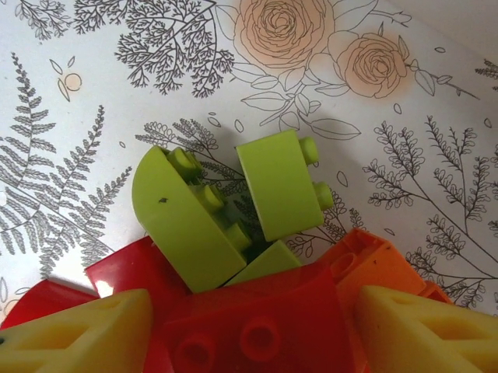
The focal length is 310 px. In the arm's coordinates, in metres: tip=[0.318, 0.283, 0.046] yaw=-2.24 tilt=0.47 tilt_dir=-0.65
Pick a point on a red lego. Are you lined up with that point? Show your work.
Red lego: at (257, 318)
Where the gripper would land: (255, 301)
Gap right in the image ≈ 0.001 m
Gap up in the image ≈ 0.002 m
Image right, in the arm's axes = (cos(yaw), sin(yaw)) = (cos(-2.24), sin(-2.24)) = (-0.620, -0.784)
Image up, in the arm's axes = (-sin(yaw), cos(yaw)) = (0.784, -0.620)
Move = gap right * image right + gap up * image up = 0.001 * (-0.620, -0.784) + 0.002 * (0.784, -0.620) = (0.001, -0.002) m
Target = tip + move = (0.318, 0.283) + (0.001, -0.002) = (0.319, 0.281) m
Distance to move = sqrt(0.001^2 + (-0.002)^2) = 0.002 m
Lined up (within 0.02 m)? 0.002 < 0.02, so yes
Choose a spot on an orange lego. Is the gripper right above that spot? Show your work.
Orange lego: at (381, 268)
Where the gripper would land: (255, 301)
Gap right in the image ≈ 0.039 m
Gap up in the image ≈ 0.008 m
Image right, in the arm's axes = (cos(yaw), sin(yaw)) = (cos(-2.24), sin(-2.24)) = (-0.620, -0.784)
Image up, in the arm's axes = (-sin(yaw), cos(yaw)) = (0.784, -0.620)
Move = gap right * image right + gap up * image up = 0.039 * (-0.620, -0.784) + 0.008 * (0.784, -0.620) = (-0.018, -0.036) m
Target = tip + move = (0.318, 0.283) + (-0.018, -0.036) = (0.300, 0.247) m
Distance to move = sqrt((-0.018)^2 + (-0.036)^2) = 0.040 m
Lined up (within 0.02 m)? 0.040 >= 0.02, so no
